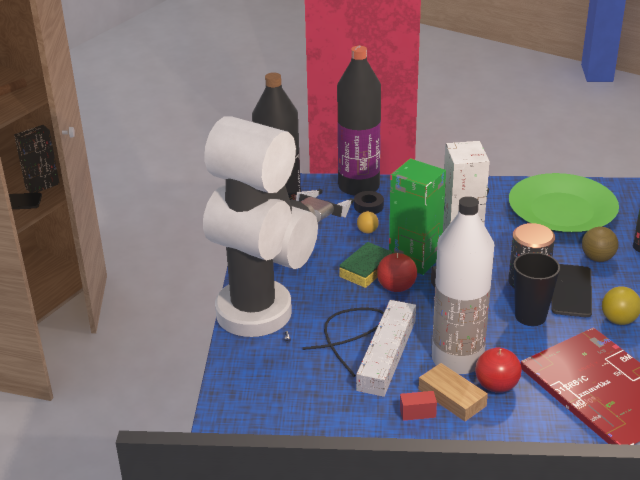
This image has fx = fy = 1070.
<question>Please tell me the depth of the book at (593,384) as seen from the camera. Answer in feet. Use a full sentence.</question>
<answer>The book at (593,384) appears at a camera distance of 5.6 feet.</answer>
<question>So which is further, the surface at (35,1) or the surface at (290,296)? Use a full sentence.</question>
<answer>Of the surface at (35,1) and the surface at (290,296), the one with the larger depth is the surface at (35,1).</answer>
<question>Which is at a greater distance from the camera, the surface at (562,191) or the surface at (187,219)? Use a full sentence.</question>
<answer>Of the surface at (562,191) and the surface at (187,219), the camera is farther from the surface at (187,219).</answer>
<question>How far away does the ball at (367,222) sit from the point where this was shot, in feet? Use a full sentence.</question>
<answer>The ball at (367,222) is at a depth of 6.8 feet.</answer>
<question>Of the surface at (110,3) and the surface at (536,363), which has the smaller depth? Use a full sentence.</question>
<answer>Between the surface at (536,363) and the surface at (110,3), the nearer to the camera turns out to be the surface at (536,363).</answer>
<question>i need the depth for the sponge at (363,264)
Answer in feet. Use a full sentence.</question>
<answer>From where the picture was taken, the sponge at (363,264) is about 6.5 feet away.</answer>
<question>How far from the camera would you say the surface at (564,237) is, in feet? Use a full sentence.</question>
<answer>From the viewpoint of this photo, the surface at (564,237) is 6.8 feet away.</answer>
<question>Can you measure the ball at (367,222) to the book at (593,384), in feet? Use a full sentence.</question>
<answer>From the ball at (367,222) to the book at (593,384) it is 1.9 feet.</answer>
